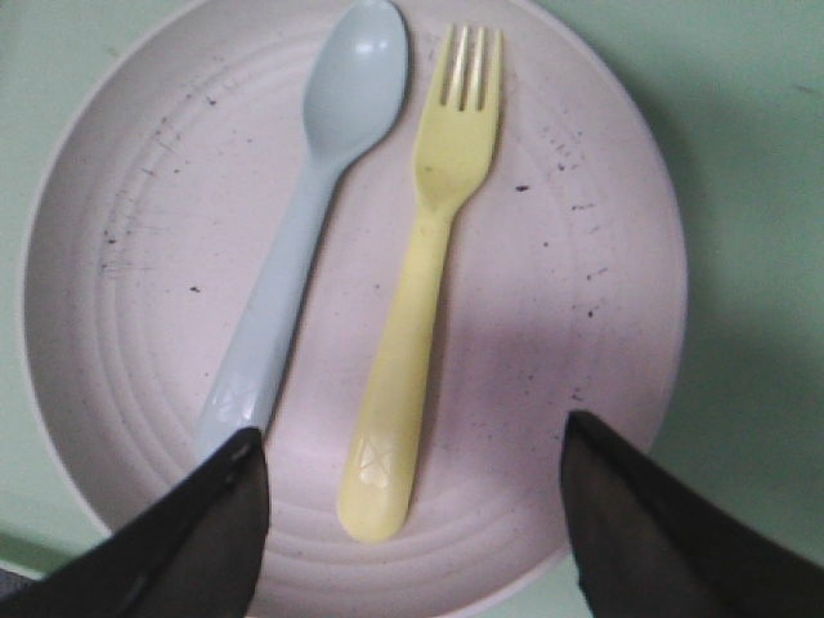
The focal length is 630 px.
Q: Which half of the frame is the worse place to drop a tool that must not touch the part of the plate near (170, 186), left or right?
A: left
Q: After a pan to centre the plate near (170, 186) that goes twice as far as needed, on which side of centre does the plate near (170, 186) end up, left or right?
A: right
